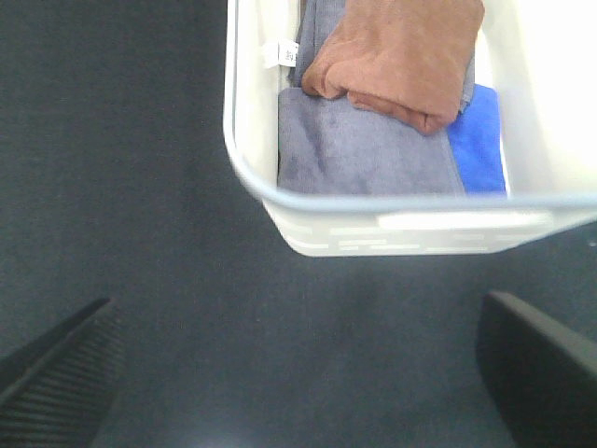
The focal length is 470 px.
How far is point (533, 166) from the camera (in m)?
0.411
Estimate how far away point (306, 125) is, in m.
0.432
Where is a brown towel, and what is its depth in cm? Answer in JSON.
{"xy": [398, 55], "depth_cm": 39.7}
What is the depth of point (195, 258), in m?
0.448
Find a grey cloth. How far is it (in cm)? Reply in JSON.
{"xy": [340, 148], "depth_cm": 41.7}
